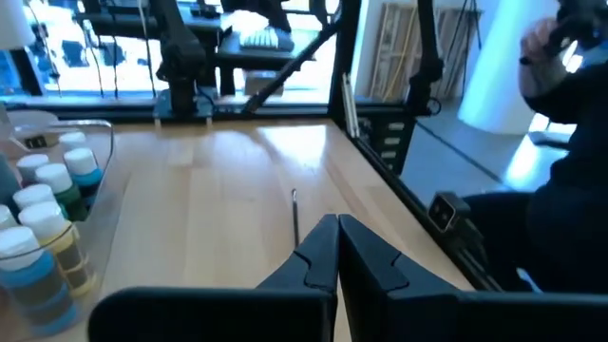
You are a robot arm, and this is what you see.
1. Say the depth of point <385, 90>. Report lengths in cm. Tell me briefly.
Point <385, 90> has a depth from the camera of 367.6 cm.
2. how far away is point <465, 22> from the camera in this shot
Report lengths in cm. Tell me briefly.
Point <465, 22> appears at a camera distance of 340.2 cm.
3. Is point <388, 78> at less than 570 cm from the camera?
Yes.
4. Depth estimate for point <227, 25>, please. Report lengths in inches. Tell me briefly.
Seen from the camera, point <227, 25> lies at a depth of 43.4 in.
